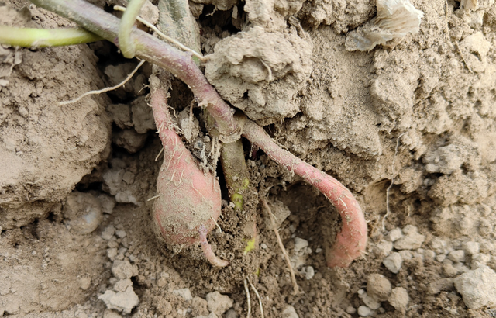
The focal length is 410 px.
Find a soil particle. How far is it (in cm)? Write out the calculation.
Pixel: (261, 72)
Opposite edges: (205, 69), (309, 74)
Size in the image = √((309 - 205)² + (74 - 69)²) = 104 px
Actual size ≈ 5.9 cm
Depth = focal length · actual size / size in the image = 410 · 5.9 / 104 = 23.3 cm
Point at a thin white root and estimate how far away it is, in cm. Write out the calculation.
Pixel: (391, 182)
Opposite edges: (383, 231), (399, 135)
Size in the image = √((399 - 383)² + (231 - 135)²) = 97 px
Actual size ≈ 6.7 cm
Depth = focal length · actual size / size in the image = 410 · 6.7 / 97 = 28.3 cm
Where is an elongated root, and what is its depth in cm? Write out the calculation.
Pixel: (186, 194)
Opposite edges: (152, 76), (212, 264)
Size in the image = √((212 - 152)² + (264 - 76)²) = 197 px
Actual size ≈ 12.3 cm
Depth = focal length · actual size / size in the image = 410 · 12.3 / 197 = 25.6 cm
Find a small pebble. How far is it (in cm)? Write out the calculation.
Pixel: (378, 287)
Opposite edges: (371, 274), (385, 299)
Size in the image = √((385 - 371)² + (299 - 274)²) = 29 px
Actual size ≈ 1.9 cm
Depth = focal length · actual size / size in the image = 410 · 1.9 / 29 = 26.9 cm
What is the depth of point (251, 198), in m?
0.278
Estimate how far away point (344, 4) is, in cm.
25.0
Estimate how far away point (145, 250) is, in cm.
28.5
